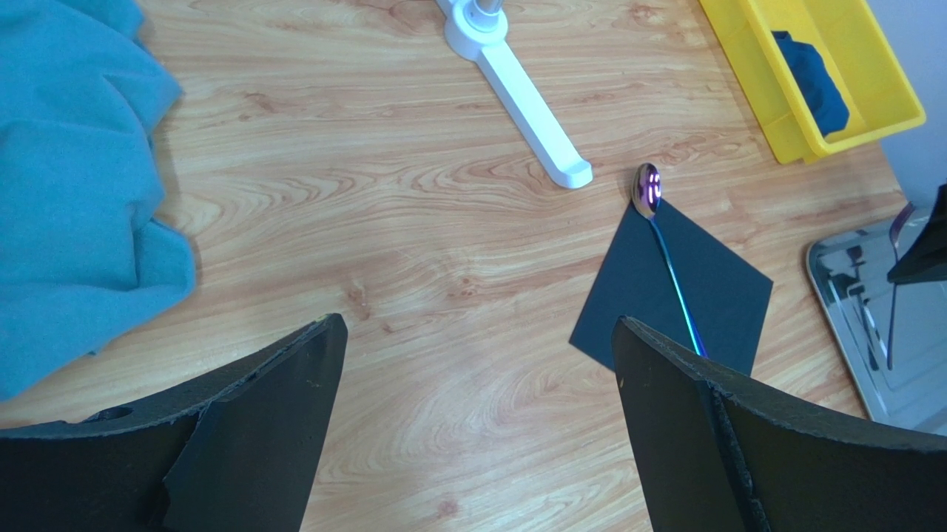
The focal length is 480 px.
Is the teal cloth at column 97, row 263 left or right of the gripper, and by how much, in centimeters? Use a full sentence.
Measured left/right from the fingertips, the teal cloth at column 97, row 263 sits 22.9 cm left.
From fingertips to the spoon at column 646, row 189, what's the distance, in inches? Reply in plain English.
Straight-line range from the fingertips to the spoon at column 646, row 189: 15.3 in.
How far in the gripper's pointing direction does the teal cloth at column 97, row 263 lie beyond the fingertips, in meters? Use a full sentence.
Along where the gripper points, the separation between its tips and the teal cloth at column 97, row 263 is 0.102 m.
